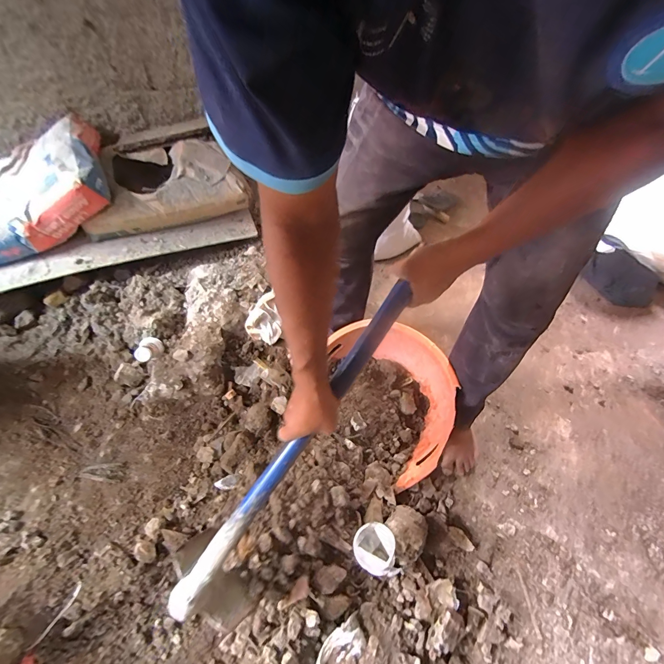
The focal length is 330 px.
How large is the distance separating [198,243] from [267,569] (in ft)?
3.289

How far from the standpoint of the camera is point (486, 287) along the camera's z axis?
2.091 ft

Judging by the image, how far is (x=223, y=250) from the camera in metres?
1.224

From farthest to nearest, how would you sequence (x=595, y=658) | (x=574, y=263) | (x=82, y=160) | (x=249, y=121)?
(x=82, y=160), (x=595, y=658), (x=574, y=263), (x=249, y=121)

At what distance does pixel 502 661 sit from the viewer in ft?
2.155

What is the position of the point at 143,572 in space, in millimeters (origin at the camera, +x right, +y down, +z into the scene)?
(-403, 516, 702)

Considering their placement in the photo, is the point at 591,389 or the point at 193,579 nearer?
the point at 193,579

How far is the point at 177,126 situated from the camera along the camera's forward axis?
1158 millimetres

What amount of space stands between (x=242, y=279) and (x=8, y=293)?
72.0 cm

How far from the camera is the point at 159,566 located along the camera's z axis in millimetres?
720

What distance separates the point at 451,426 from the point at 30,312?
133.0cm

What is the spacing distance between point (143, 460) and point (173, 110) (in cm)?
115.9

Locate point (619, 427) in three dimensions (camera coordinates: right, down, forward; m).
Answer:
(0.843, 0.279, 0.962)

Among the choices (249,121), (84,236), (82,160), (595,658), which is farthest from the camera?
(84,236)

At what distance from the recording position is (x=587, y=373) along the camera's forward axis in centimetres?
106.2

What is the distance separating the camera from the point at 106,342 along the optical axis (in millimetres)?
1021

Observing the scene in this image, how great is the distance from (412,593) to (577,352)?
0.905 metres

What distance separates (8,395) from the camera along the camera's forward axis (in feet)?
3.204

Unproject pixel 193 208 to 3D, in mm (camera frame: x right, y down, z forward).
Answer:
(-473, -420, 1117)

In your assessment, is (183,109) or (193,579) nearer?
(193,579)

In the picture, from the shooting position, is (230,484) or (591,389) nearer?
(230,484)

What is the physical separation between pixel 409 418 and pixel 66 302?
1.165m

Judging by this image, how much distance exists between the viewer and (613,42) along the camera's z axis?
0.183 m
